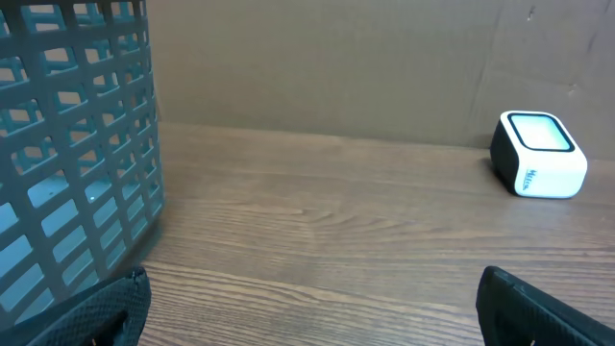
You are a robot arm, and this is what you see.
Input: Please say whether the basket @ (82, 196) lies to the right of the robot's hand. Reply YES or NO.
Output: NO
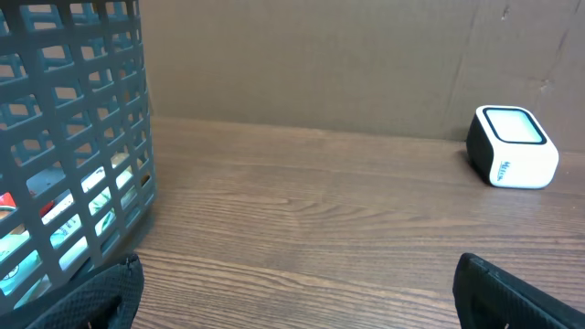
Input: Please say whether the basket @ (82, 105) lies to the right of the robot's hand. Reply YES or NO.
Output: NO
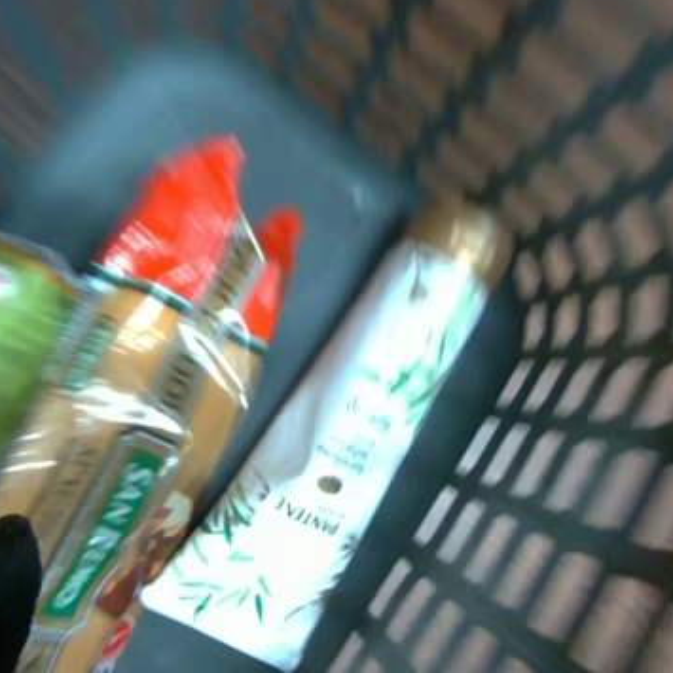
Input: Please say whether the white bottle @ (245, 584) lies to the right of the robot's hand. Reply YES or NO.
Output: NO
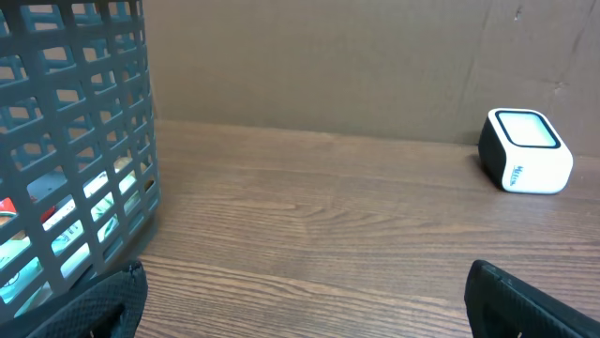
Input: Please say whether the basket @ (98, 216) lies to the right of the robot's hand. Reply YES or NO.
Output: NO
